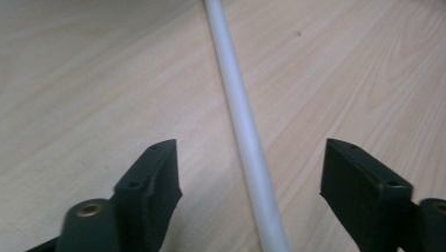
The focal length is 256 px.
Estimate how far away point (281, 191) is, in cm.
14.0
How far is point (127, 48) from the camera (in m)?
0.167
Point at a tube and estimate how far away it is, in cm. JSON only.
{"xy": [244, 125], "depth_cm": 15.2}
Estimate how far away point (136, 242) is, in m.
0.069
